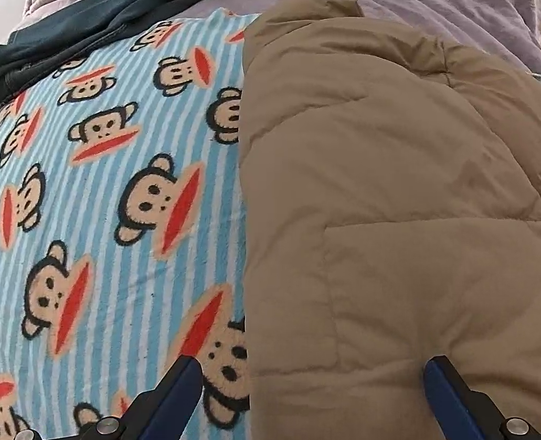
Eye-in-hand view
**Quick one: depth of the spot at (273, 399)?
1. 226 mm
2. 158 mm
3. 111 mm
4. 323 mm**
3

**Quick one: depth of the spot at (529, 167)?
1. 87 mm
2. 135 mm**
2

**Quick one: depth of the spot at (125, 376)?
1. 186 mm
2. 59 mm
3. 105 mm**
1

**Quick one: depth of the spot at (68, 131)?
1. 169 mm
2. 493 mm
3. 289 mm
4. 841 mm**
3

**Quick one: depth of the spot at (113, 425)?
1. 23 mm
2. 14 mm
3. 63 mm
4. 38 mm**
3

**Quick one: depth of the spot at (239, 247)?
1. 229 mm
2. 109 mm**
1

